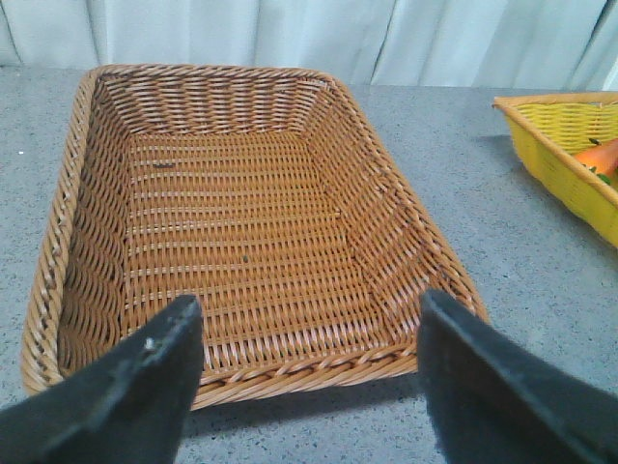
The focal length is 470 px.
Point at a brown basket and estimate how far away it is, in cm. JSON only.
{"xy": [88, 262], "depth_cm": 28.7}
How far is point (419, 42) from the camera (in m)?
0.636
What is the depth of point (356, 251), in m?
0.369
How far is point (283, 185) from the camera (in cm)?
42.5
